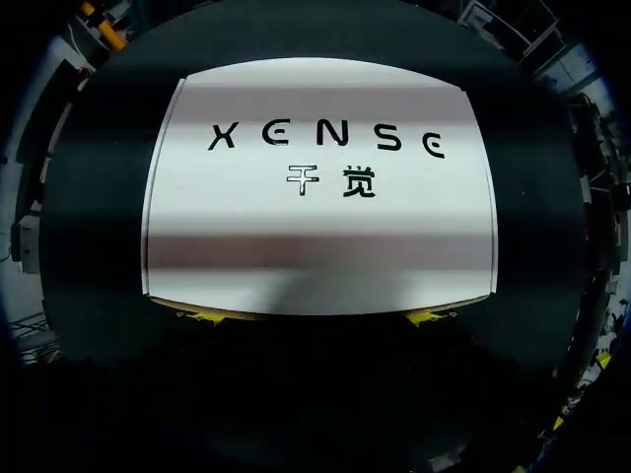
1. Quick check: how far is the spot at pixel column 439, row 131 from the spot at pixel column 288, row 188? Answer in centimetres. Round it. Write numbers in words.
Nine centimetres
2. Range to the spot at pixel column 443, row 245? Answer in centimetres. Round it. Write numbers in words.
Nine centimetres
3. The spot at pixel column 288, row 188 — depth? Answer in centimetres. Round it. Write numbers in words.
Eight centimetres
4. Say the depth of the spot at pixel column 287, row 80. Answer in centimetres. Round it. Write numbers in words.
Nine centimetres
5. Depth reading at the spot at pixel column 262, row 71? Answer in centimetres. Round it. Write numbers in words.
Nine centimetres
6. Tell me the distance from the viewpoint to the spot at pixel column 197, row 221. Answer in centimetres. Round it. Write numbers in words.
Eight centimetres
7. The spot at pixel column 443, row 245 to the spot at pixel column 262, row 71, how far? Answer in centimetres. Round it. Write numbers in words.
Fourteen centimetres
